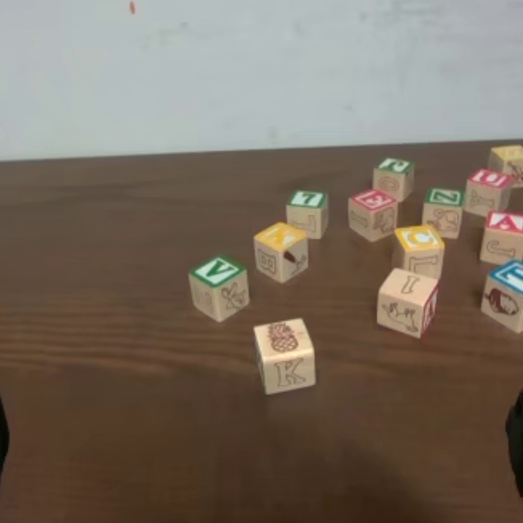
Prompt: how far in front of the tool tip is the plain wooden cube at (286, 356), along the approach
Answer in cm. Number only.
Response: 16.1

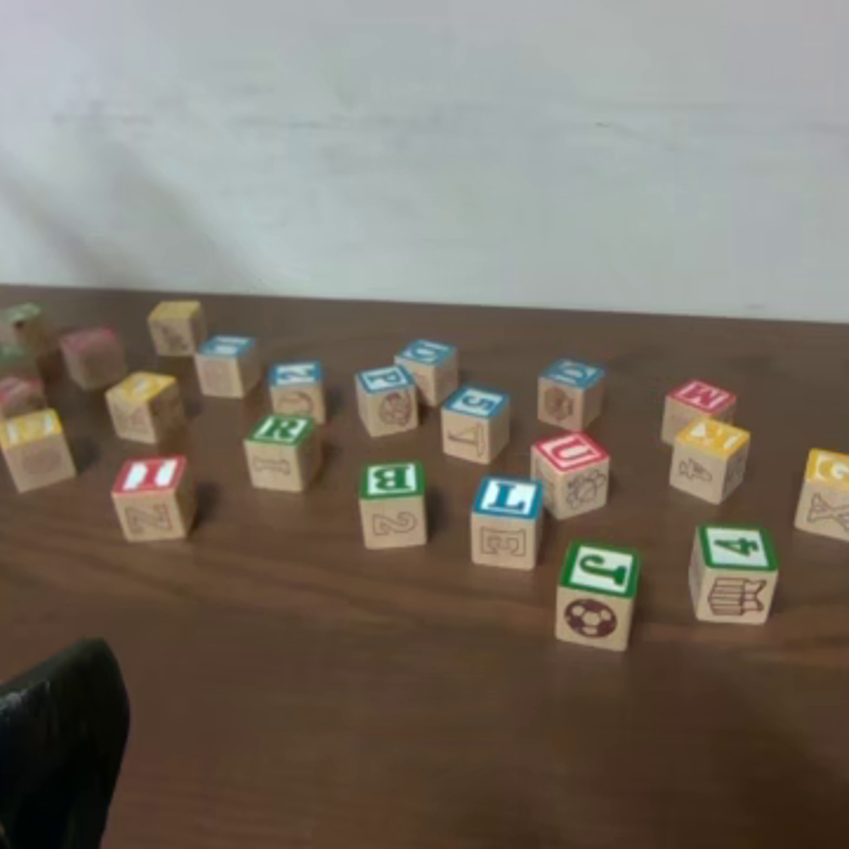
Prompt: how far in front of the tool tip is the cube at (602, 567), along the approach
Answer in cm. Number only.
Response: 19.1

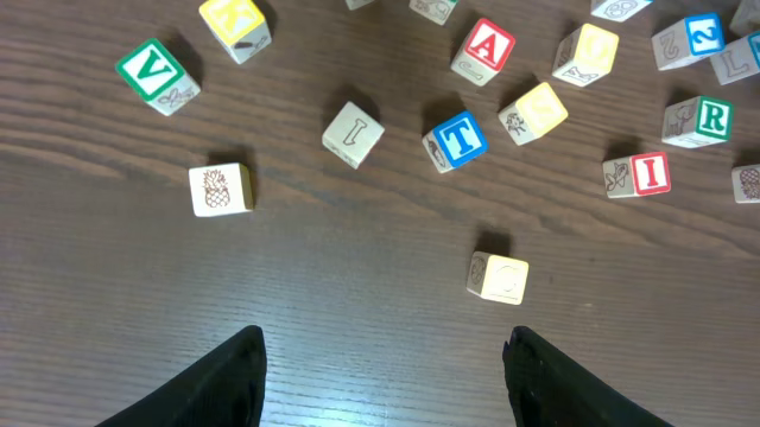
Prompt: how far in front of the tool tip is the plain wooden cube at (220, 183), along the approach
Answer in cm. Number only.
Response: 15.0

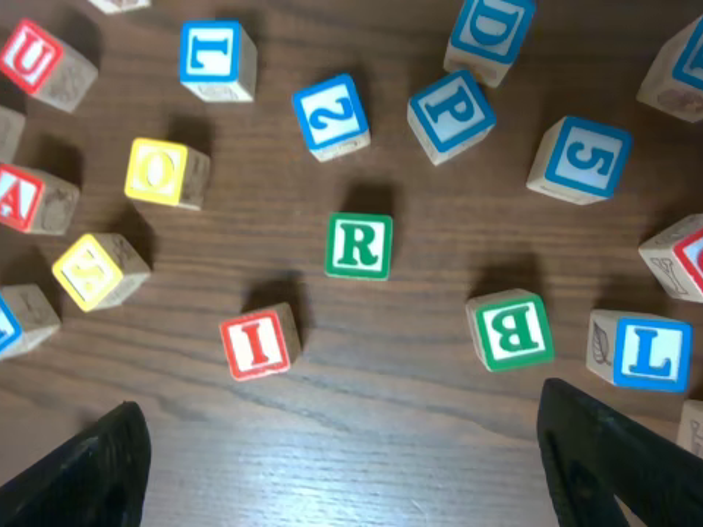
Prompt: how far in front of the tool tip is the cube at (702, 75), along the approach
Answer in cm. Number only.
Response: 14.4

